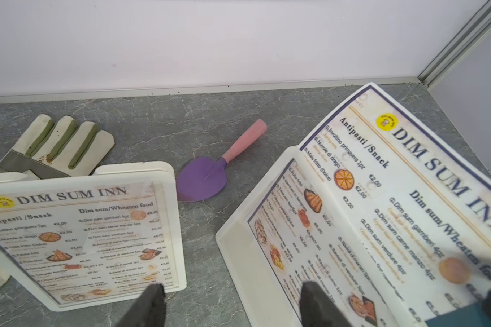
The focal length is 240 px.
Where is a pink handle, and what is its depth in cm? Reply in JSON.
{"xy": [254, 132], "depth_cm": 46.2}
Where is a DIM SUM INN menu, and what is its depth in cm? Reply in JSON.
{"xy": [452, 240], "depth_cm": 13.7}
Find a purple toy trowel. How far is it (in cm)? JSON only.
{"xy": [201, 180], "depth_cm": 42.6}
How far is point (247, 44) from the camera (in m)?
0.49
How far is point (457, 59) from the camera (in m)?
0.62
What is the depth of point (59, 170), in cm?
40.3
